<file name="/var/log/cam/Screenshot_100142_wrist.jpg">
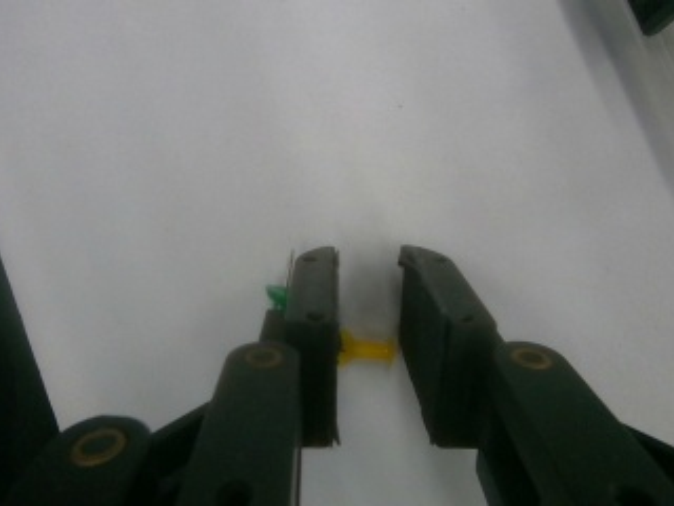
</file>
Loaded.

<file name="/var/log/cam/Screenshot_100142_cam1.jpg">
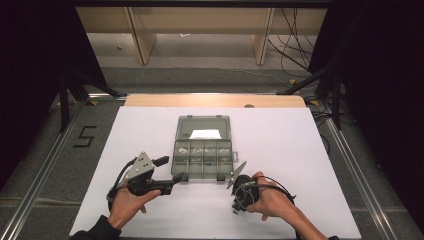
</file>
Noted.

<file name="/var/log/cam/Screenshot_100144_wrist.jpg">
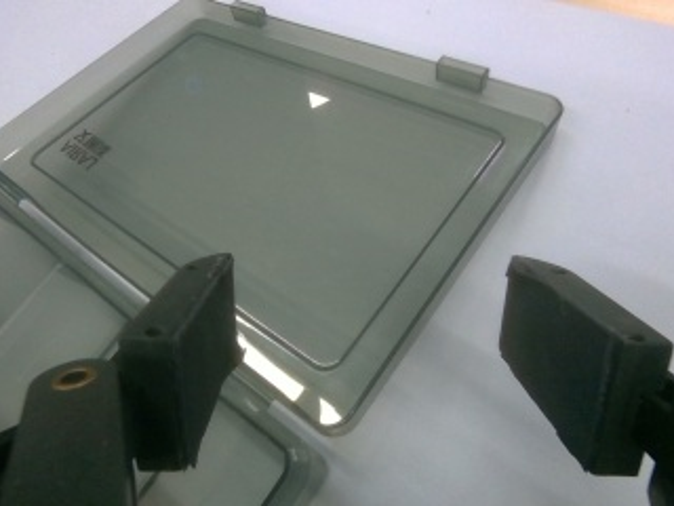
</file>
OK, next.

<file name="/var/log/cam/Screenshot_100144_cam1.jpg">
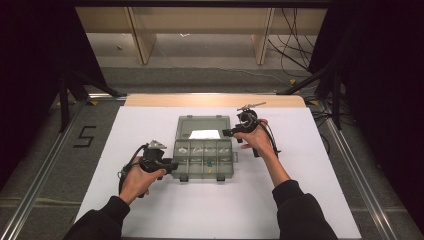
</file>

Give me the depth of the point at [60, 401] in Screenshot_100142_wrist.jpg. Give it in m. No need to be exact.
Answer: 0.12
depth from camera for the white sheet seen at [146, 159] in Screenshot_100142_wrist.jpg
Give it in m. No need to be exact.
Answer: 0.12
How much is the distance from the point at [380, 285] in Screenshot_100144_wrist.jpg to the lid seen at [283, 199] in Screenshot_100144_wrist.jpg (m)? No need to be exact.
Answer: 0.06
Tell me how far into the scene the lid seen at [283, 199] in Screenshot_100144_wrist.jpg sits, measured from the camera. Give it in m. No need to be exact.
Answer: 0.19
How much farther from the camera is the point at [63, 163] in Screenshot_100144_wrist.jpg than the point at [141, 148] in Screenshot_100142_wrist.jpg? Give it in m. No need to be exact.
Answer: 0.11
